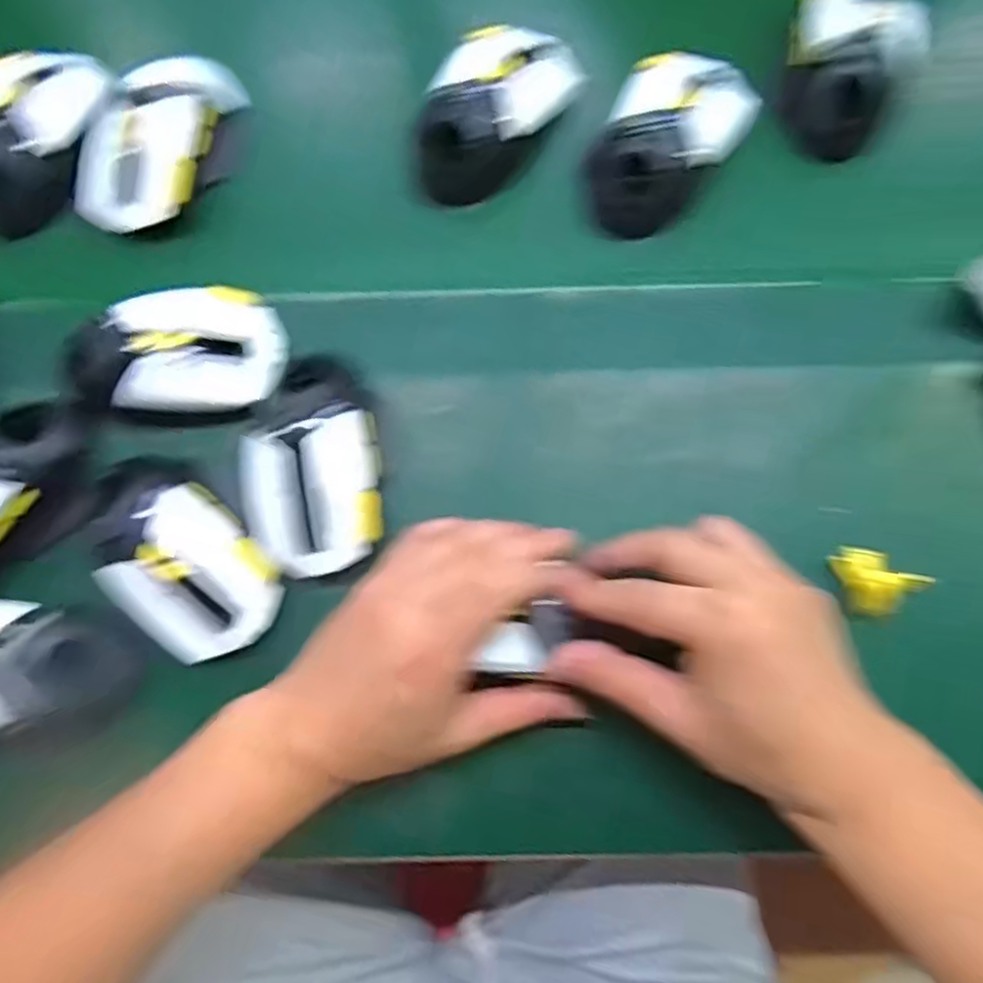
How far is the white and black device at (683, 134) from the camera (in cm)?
42.1
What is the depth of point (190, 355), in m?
0.35
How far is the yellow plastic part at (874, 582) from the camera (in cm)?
36.6
